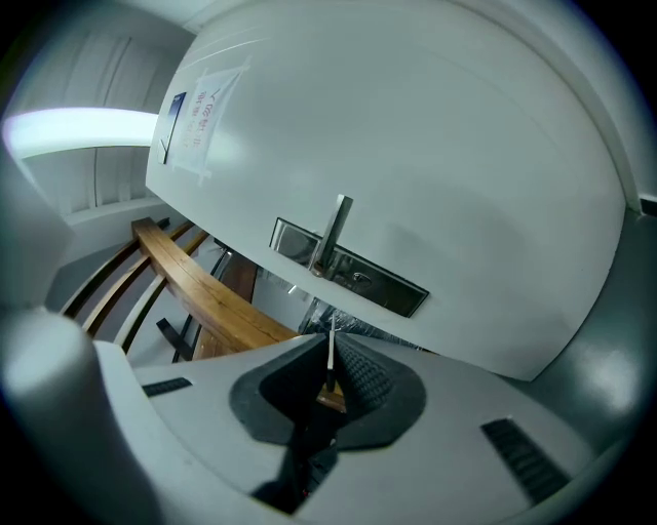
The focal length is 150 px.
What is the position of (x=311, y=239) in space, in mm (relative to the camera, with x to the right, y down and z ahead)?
(-34, -41, 292)

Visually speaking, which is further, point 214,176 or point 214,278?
point 214,278

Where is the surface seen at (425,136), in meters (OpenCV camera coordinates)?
(0.153, -0.198, 0.184)

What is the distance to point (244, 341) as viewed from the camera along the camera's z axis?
45.8cm

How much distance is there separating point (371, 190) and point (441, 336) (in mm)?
349

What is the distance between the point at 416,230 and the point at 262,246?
12.36 inches

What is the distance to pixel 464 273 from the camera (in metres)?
0.234

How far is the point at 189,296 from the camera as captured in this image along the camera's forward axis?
19.25 inches

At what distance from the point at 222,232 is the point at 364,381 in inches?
17.35

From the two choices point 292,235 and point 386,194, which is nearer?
point 386,194

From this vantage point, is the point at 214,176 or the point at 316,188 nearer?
the point at 316,188

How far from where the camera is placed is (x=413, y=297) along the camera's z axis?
0.904 ft

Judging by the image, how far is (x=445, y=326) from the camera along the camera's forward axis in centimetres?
27.7

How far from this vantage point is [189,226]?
0.967 m

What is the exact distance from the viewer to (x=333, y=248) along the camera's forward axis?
0.224 metres

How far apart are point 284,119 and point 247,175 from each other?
139 millimetres

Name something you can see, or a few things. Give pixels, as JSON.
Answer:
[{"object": "printed notice", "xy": [199, 117]}, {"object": "key", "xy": [331, 354]}]

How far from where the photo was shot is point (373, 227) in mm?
258
